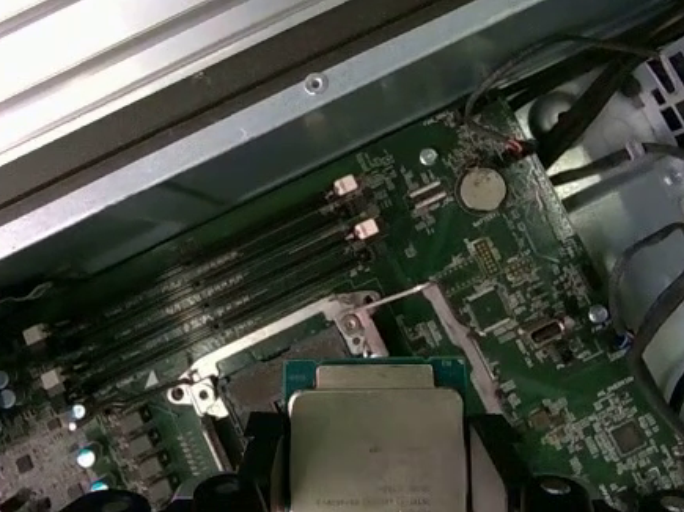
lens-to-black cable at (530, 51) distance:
0.242 m
